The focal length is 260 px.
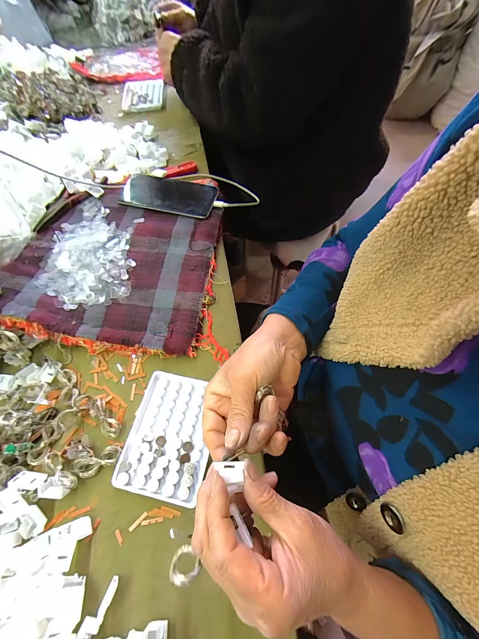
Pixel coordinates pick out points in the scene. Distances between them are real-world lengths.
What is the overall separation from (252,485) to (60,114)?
2.741 ft

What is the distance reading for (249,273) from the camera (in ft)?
4.374

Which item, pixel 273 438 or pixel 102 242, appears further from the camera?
pixel 102 242

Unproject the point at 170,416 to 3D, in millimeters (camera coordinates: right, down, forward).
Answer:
(-81, 117, 294)

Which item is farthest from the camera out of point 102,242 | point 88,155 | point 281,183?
point 281,183

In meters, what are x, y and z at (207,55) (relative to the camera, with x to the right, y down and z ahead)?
(-0.060, -0.488, 0.556)

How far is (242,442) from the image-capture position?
19.0 cm

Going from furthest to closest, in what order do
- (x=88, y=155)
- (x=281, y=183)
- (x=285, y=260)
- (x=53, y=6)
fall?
(x=53, y=6), (x=285, y=260), (x=281, y=183), (x=88, y=155)

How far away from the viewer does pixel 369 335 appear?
0.237 meters

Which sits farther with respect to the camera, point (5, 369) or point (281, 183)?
point (281, 183)

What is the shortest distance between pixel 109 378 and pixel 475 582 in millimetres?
381

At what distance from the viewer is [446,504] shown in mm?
175

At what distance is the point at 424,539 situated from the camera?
0.596 feet

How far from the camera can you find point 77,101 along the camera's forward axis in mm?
683

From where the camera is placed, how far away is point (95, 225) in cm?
44.8

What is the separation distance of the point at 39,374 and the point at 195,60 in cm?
64.9

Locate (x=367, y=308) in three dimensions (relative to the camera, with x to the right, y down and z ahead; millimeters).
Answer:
(122, -7, 248)

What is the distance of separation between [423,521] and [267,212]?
674 millimetres

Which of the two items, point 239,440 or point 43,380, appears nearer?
point 239,440

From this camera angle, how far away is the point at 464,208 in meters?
0.177

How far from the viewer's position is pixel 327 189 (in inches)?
27.31

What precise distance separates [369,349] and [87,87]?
97.9 cm

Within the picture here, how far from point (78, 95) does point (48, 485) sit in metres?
0.858
